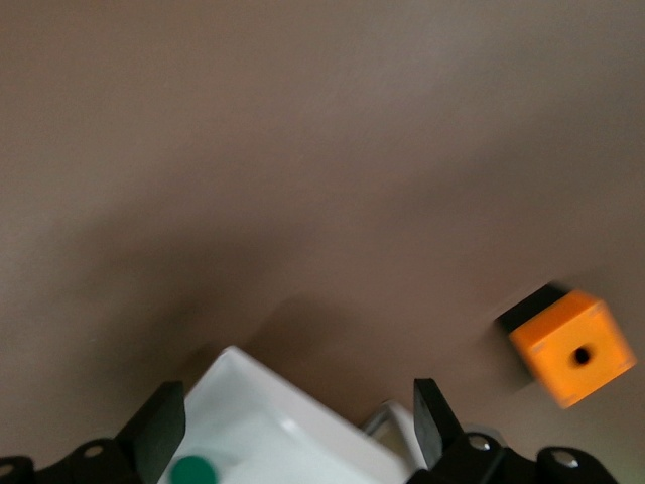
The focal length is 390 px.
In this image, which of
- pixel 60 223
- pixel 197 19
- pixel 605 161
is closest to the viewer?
pixel 197 19

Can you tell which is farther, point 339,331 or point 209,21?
point 339,331

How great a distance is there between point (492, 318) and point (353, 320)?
5.72 inches

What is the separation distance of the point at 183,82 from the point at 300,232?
0.165 m

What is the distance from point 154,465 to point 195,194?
264mm

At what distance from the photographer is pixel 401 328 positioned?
39.8 centimetres

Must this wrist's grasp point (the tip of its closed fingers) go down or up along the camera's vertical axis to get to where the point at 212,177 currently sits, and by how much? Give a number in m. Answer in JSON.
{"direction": "up", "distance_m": 0.119}

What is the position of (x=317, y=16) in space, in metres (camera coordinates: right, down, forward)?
(-0.006, -0.193, 0.330)

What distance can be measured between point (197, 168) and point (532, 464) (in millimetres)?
325

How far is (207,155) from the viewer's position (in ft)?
1.138

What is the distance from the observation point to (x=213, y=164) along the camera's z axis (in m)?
0.349

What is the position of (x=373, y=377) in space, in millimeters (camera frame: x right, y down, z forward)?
(50, 140, 407)

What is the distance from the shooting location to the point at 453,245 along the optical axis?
15.08 inches

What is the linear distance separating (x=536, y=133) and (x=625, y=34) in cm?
11.3

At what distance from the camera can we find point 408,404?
0.415 meters

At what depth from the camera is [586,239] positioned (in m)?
0.393

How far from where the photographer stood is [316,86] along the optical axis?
34.2 centimetres

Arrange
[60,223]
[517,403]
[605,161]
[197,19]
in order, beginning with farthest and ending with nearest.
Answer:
[517,403] > [605,161] > [60,223] > [197,19]

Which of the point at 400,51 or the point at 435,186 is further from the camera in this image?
the point at 435,186

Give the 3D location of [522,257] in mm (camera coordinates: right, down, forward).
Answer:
(199, 14, 391)

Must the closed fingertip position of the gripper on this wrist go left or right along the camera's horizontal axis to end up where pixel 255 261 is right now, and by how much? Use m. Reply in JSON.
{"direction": "left", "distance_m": 0.055}

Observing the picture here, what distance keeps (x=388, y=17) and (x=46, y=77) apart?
0.959 feet

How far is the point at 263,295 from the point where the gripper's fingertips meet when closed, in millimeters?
219

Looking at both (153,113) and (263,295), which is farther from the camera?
(263,295)

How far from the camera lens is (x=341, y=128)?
351 mm

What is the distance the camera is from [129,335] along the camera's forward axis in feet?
1.216

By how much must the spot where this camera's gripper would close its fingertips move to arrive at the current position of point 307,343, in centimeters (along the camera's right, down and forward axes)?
(-0.6, 4.0, 22.8)
